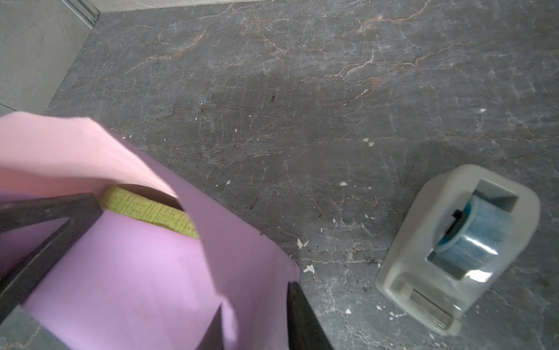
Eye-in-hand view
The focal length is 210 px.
Input: Give me the depth of the point at 294,125. In centimetres, please. No need to be exact. Spell it out.
Output: twenty-six centimetres
Input: Give me the depth of the point at 362,266. In centimetres, please. No need to be exact. Spell it out.
Output: twenty centimetres
Input: Give me the depth of the point at 414,155. In centimetres, please. No need to be exact. Spell it out.
Output: twenty-two centimetres
Input: Give me the depth of the point at 151,235. In centimetres, please. No need to be exact. Spell it out.
Output: twelve centimetres
Input: Give me the depth of the point at 214,104. In centimetres, please. No need to be exact. Spell it out.
Output: thirty centimetres
